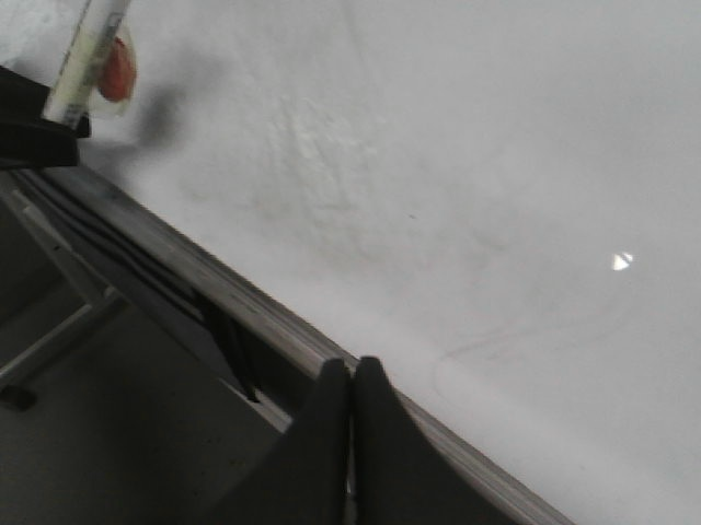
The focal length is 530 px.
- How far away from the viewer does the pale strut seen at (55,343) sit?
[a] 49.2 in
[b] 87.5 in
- a
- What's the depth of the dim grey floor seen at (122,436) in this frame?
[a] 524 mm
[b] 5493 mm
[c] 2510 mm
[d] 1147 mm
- d
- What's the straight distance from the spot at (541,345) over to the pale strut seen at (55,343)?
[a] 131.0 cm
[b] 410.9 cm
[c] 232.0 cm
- a
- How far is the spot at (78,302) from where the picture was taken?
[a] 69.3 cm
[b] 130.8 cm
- b
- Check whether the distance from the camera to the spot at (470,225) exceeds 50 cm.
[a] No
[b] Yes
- a
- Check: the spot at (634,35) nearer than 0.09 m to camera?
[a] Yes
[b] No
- b
